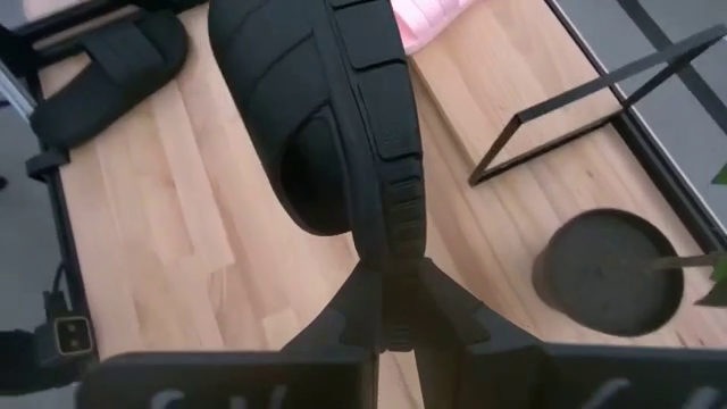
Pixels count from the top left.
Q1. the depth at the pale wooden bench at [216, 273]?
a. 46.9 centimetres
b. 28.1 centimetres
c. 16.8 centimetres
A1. a

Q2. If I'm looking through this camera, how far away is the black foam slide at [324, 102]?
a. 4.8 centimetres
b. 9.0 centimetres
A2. b

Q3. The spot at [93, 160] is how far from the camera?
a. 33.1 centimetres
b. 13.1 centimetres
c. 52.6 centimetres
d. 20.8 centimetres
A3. c

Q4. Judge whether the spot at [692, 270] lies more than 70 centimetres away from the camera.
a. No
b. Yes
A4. a

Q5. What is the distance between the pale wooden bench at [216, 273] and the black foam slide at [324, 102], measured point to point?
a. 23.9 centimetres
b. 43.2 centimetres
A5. b

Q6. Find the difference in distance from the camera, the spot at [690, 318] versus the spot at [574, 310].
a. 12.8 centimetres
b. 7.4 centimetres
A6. b

